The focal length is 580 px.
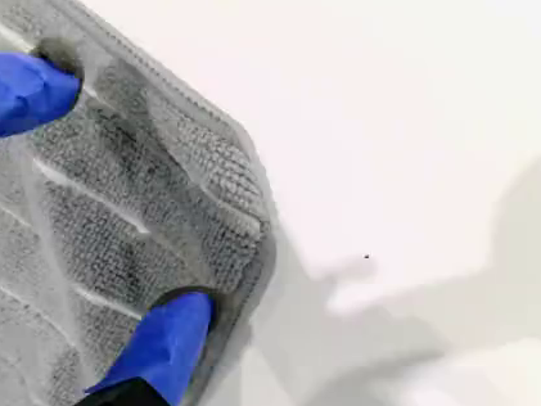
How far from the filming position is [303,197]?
0.148m

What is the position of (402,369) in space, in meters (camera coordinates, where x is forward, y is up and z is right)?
(0.150, -0.043, 0.034)

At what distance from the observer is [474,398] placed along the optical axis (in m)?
0.146

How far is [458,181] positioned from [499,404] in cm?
5.7

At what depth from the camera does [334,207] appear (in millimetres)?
146

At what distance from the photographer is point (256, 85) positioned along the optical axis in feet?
0.479

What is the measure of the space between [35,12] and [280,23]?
6.9cm

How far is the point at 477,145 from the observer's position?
5.23 inches

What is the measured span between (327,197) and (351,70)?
31 mm

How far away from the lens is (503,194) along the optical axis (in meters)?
0.133

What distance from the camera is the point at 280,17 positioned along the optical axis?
0.141 metres

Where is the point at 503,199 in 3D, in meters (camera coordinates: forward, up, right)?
(0.134, 0.001, 0.052)

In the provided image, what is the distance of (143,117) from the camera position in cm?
15.5

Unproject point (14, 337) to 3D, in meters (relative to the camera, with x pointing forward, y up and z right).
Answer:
(0.179, -0.042, -0.081)

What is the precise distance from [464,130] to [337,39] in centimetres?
3.5

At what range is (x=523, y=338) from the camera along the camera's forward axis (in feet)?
0.455
